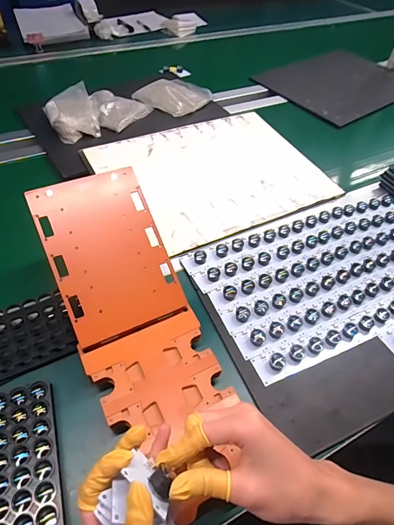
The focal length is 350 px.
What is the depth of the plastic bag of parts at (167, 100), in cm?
98.1
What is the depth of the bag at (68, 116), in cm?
86.8
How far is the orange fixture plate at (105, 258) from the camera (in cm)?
50.8
